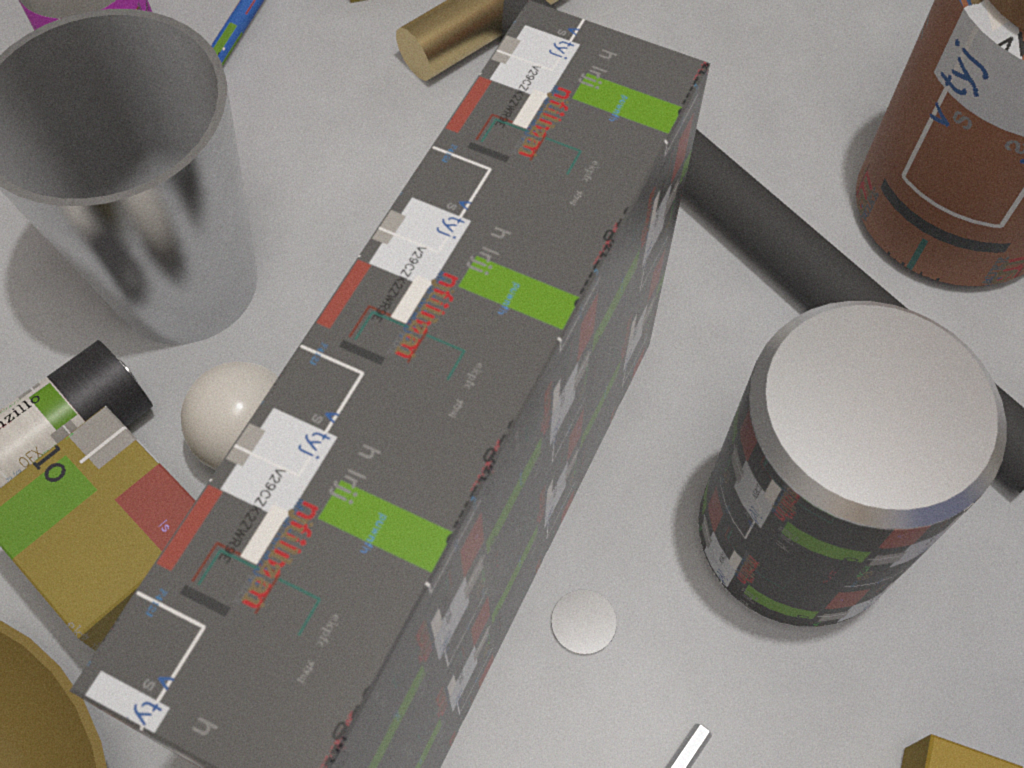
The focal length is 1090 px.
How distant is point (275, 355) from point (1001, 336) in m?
0.300

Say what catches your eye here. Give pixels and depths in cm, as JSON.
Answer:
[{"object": "coin", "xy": [583, 622], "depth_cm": 39.4}, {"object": "cup", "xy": [119, 135], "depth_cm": 42.8}]

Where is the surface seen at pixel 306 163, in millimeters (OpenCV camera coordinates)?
(-93, -100, 495)

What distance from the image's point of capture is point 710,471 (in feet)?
1.390

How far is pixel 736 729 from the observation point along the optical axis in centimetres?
37.9

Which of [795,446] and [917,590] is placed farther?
[917,590]

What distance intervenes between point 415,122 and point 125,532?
0.239 metres

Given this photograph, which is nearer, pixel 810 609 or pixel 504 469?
pixel 504 469

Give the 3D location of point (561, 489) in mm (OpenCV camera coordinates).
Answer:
(17, 36, 375)

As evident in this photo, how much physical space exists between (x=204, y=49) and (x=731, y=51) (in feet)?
0.861

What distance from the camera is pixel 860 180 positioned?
18.60 inches

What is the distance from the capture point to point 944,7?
37.8cm

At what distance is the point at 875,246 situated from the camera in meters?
0.473

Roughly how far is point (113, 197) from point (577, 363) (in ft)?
0.531

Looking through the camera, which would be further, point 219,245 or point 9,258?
point 9,258

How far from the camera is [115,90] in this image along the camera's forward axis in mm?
412

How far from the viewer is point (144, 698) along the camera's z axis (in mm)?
226

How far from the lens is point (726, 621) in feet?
1.300
